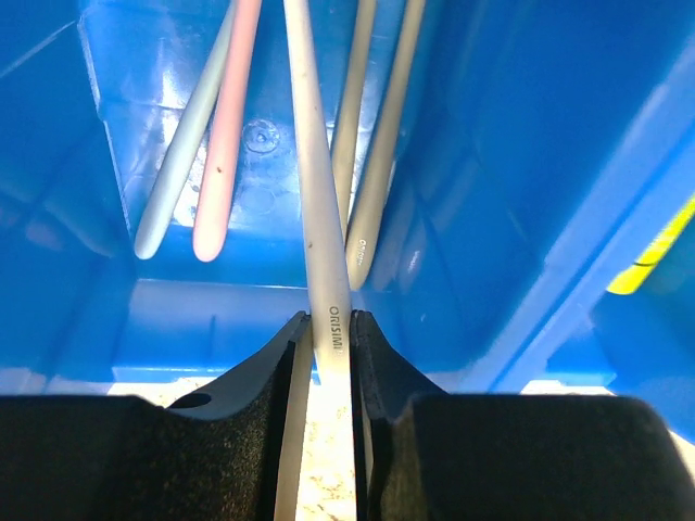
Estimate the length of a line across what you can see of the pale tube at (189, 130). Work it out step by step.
Actual span ~ 1.1 cm
Opposite edges: (177, 126), (202, 135)
Span in pixels = sqrt((202 - 177)**2 + (135 - 126)**2) = 27 px
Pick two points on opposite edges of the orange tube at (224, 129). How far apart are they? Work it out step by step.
Actual span ~ 1.1 cm
Opposite edges: (212, 127), (240, 132)
Span in pixels = sqrt((240 - 212)**2 + (132 - 127)**2) = 28 px
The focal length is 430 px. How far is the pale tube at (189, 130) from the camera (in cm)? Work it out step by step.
Distance = focal length * actual span / span in pixels = 430 * 1.1 / 27 = 17.5 cm
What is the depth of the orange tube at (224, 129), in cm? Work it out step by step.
Distance = focal length * actual span / span in pixels = 430 * 1.1 / 28 = 16.9 cm
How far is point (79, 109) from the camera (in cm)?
15.4
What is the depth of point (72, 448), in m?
0.031
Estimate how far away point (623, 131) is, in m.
0.074
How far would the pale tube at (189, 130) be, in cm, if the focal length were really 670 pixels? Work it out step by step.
Distance = focal length * actual span / span in pixels = 670 * 1.1 / 27 = 27.3 cm
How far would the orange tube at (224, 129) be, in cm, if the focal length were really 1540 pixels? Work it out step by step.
Distance = focal length * actual span / span in pixels = 1540 * 1.1 / 28 = 60.5 cm
